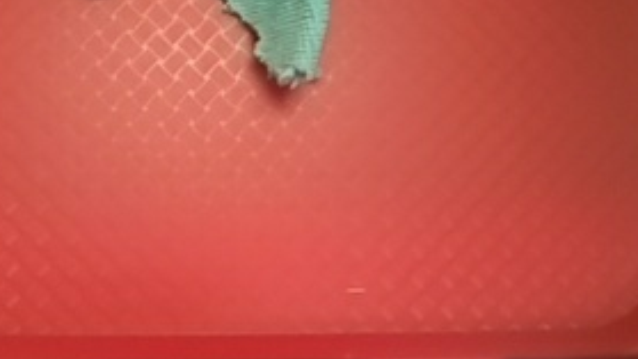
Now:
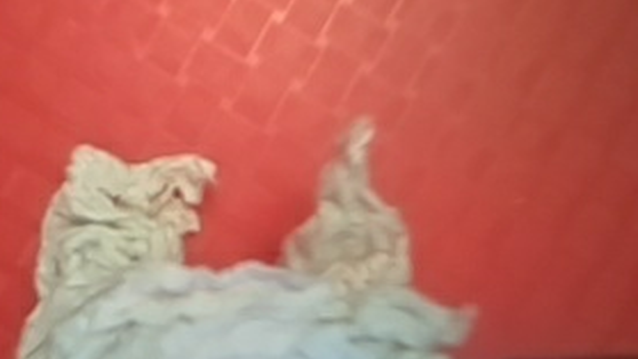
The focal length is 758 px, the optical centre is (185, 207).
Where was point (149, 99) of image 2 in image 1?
out of view
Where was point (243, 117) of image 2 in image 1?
out of view
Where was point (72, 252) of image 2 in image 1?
out of view
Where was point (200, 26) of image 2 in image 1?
out of view
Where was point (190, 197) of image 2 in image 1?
out of view
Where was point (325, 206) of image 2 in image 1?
out of view
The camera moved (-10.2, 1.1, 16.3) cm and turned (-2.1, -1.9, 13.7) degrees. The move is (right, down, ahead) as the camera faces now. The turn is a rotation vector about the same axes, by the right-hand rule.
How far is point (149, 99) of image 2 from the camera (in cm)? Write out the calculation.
In image 1: out of view, so can't triangulate
Depth by eye ≈ 12.5 cm
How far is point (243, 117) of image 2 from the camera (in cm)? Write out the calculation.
In image 1: out of view, so can't triangulate
Depth by eye ≈ 12.4 cm
